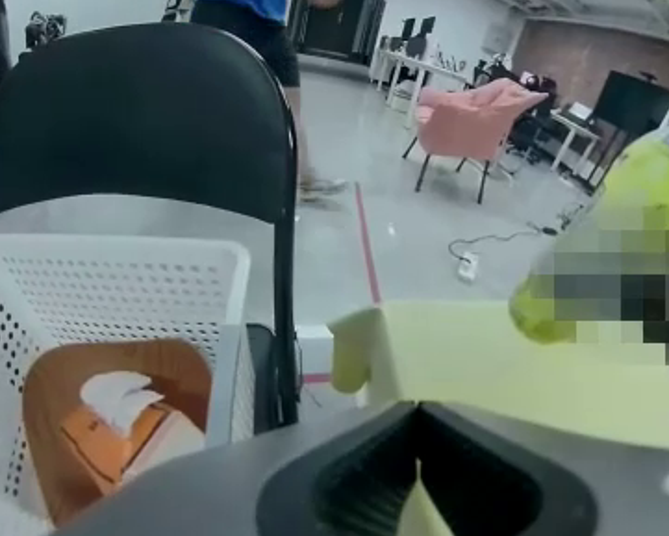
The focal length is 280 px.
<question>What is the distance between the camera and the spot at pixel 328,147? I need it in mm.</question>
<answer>2065 millimeters.</answer>
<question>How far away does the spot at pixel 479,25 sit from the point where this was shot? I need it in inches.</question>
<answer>145.3 inches.</answer>
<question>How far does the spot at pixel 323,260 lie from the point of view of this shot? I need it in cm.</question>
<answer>116.8 centimeters.</answer>
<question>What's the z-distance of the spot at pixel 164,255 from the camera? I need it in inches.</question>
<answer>9.8 inches.</answer>
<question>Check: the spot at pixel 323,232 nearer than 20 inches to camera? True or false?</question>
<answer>False.</answer>
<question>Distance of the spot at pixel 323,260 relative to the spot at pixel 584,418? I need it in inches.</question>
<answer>39.7 inches.</answer>
